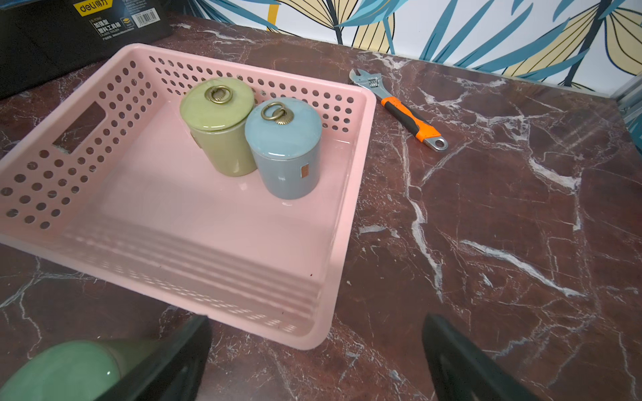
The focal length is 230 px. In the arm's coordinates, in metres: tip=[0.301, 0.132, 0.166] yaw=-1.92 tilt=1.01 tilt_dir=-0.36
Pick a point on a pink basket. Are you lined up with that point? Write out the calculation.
Pink basket: at (125, 208)
Where the gripper would land, going straight down: (313, 332)
Offset right in the image ≈ -0.240 m
Offset up in the image ≈ 0.129 m
Image right, in the arm's axes = (cos(yaw), sin(yaw)) = (cos(-1.92), sin(-1.92)) = (-0.342, -0.940)
Image up, in the arm's axes = (-sin(yaw), cos(yaw)) = (0.940, -0.342)
Move = offset right · image right + offset up · image up = -0.240 · (-0.342, -0.940) + 0.129 · (0.940, -0.342) = (0.203, 0.181) m
New position = tip + move = (0.301, 0.132) + (0.203, 0.181) = (0.504, 0.313) m
Length of the move = √(0.203² + 0.181²) = 0.272 m
Lined up (within 0.02 m)? 0.272 ≥ 0.02, so no
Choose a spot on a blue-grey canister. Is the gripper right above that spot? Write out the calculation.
Blue-grey canister: at (284, 123)
Where the gripper would land, going straight down: (313, 332)
Offset right in the image ≈ -0.031 m
Offset up in the image ≈ 0.167 m
Image right, in the arm's axes = (cos(yaw), sin(yaw)) = (cos(-1.92), sin(-1.92)) = (-0.342, -0.940)
Image up, in the arm's axes = (-sin(yaw), cos(yaw)) = (0.940, -0.342)
Move = offset right · image right + offset up · image up = -0.031 · (-0.342, -0.940) + 0.167 · (0.940, -0.342) = (0.168, -0.028) m
New position = tip + move = (0.301, 0.132) + (0.168, -0.028) = (0.469, 0.104) m
Length of the move = √(0.168² + (-0.028)²) = 0.170 m
Lined up (within 0.02 m)? 0.170 ≥ 0.02, so no
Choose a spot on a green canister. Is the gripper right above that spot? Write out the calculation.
Green canister: at (217, 105)
Where the gripper would land, going straight down: (313, 332)
Offset right in the image ≈ -0.102 m
Offset up in the image ≈ 0.190 m
Image right, in the arm's axes = (cos(yaw), sin(yaw)) = (cos(-1.92), sin(-1.92)) = (-0.342, -0.940)
Image up, in the arm's axes = (-sin(yaw), cos(yaw)) = (0.940, -0.342)
Move = offset right · image right + offset up · image up = -0.102 · (-0.342, -0.940) + 0.190 · (0.940, -0.342) = (0.213, 0.031) m
New position = tip + move = (0.301, 0.132) + (0.213, 0.031) = (0.514, 0.163) m
Length of the move = √(0.213² + 0.031²) = 0.215 m
Lined up (within 0.02 m)? 0.215 ≥ 0.02, so no
